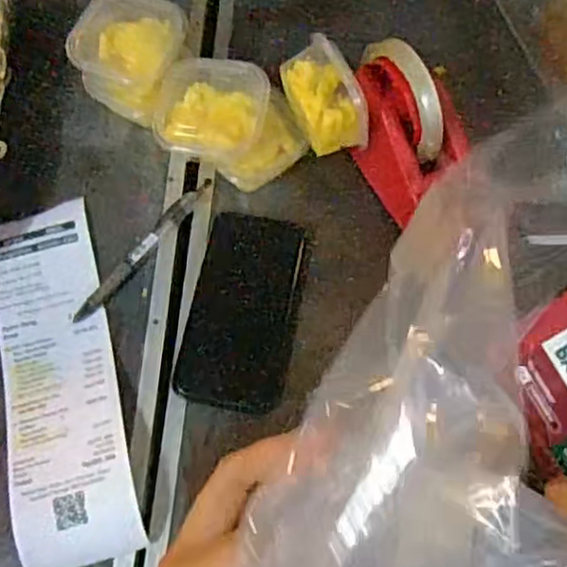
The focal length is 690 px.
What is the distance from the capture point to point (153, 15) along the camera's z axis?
50.6 centimetres

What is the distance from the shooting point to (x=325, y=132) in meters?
0.489

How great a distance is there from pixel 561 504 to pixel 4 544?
34.7cm

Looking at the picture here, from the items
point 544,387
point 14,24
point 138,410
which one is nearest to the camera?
point 544,387

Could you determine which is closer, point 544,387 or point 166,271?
point 544,387

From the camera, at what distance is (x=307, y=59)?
49.7 cm

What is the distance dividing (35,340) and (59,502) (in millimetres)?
119

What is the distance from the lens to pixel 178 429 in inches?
19.41

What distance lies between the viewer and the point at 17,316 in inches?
19.98

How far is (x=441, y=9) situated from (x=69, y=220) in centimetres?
36.6

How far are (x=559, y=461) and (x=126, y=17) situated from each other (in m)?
0.411

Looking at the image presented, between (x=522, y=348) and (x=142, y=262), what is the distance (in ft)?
0.935

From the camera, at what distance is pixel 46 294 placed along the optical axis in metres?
0.515

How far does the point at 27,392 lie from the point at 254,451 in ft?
0.834

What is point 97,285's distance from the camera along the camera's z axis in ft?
1.697

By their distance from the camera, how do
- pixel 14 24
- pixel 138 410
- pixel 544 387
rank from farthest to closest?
pixel 14 24 → pixel 138 410 → pixel 544 387

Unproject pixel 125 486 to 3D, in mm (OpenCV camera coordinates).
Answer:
(-103, 132, 457)

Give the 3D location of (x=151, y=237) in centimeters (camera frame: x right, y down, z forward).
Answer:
(-10.2, -3.6, 52.9)

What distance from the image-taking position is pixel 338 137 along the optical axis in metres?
0.492

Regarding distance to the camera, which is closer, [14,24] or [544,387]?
[544,387]

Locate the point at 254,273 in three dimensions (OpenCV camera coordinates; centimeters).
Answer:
(-2.2, -0.8, 52.6)

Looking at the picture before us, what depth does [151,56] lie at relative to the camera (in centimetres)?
49.7
